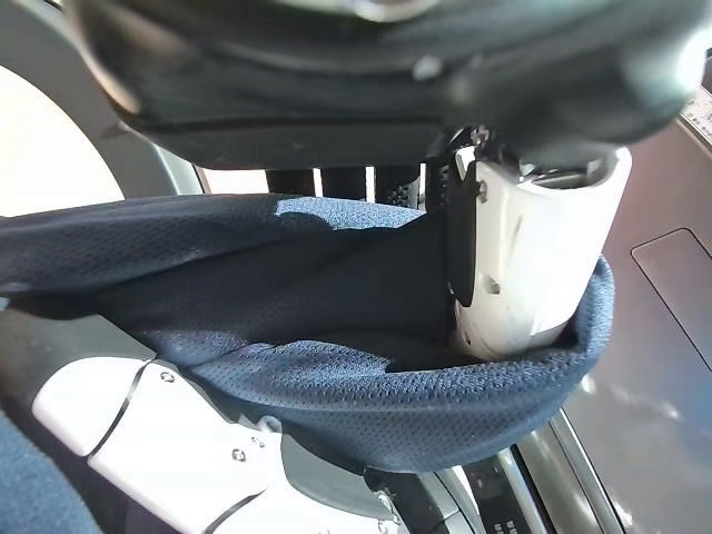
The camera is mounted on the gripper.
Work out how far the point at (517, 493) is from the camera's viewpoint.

It's 23.3 centimeters away.

